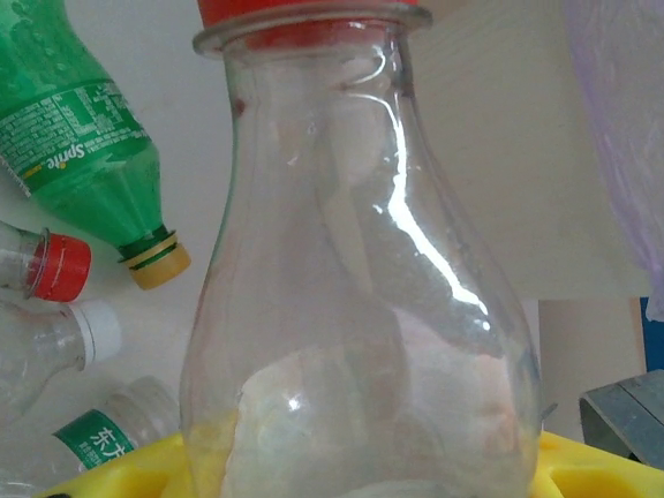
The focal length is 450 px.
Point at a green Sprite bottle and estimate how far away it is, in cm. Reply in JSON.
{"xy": [76, 150], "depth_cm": 19.3}
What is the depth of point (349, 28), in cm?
6.1
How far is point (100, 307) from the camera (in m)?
0.21
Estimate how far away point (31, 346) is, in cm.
18.5
